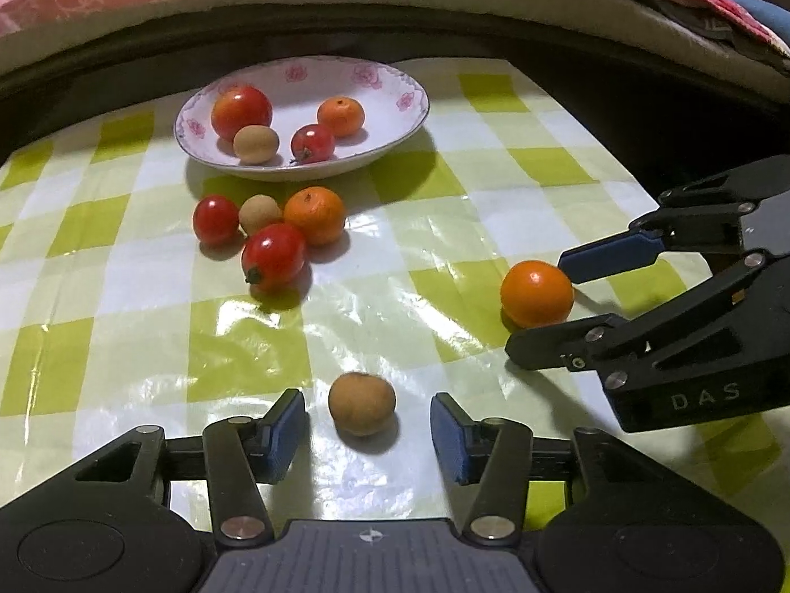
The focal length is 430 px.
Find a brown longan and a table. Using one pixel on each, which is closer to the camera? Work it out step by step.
Brown longan: pixel (362, 404), depth ≈ 14.8 cm
Table: pixel (88, 331), depth ≈ 18.5 cm
Depths: 14.8 < 18.5
Closer: brown longan
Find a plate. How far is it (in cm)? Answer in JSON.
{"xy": [406, 92], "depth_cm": 29.8}
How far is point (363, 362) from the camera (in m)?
0.184
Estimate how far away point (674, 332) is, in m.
0.102
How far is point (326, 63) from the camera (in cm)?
33.1
